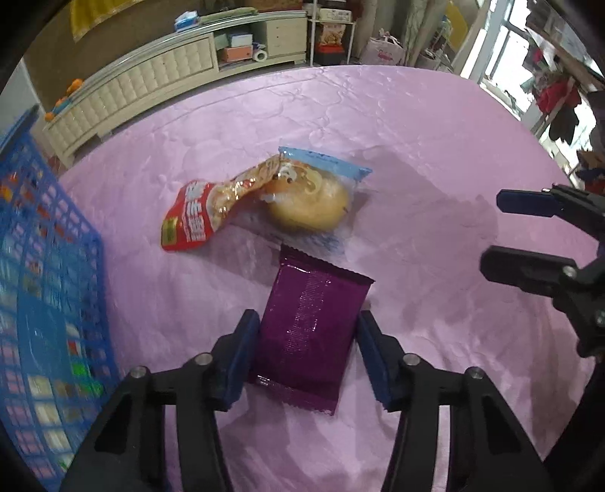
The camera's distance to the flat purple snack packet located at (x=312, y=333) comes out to 10.8 cm.
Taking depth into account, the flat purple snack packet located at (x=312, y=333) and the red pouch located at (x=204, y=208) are 9.8 cm apart.
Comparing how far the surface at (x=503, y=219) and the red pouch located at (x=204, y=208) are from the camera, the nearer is the red pouch located at (x=204, y=208).
